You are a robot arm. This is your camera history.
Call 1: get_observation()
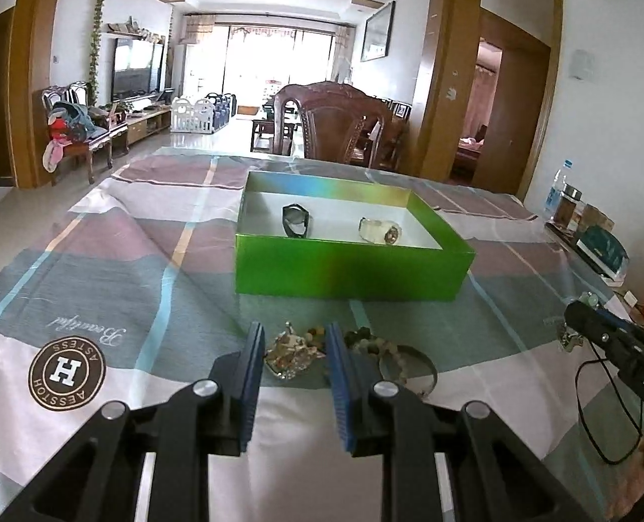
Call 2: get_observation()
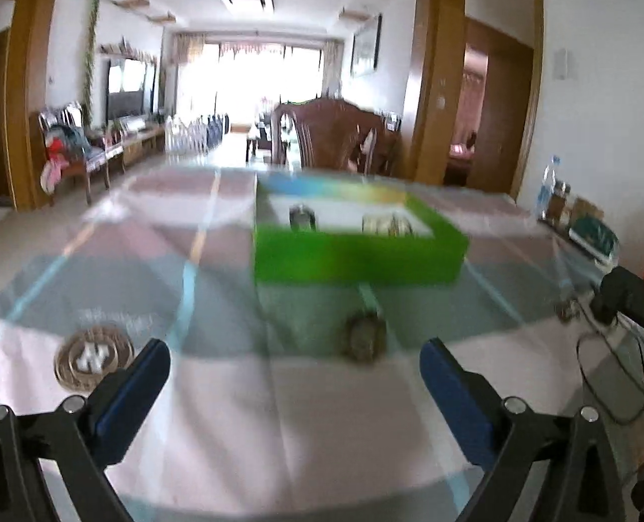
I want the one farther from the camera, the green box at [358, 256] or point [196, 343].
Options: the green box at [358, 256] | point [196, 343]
the green box at [358, 256]
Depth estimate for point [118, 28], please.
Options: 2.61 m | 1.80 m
2.61 m
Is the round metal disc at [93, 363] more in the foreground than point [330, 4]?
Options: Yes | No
Yes
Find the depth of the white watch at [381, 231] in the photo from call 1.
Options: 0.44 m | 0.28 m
0.44 m
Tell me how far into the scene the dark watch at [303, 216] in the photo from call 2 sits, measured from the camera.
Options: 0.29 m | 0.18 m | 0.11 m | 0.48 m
0.48 m
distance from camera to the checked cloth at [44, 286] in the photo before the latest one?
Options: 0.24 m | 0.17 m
0.24 m
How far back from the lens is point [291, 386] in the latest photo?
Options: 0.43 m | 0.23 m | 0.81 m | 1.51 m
0.23 m
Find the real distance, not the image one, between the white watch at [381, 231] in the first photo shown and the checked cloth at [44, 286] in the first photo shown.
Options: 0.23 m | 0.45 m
0.45 m
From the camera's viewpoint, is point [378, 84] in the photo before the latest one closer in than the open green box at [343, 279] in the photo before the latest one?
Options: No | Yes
No
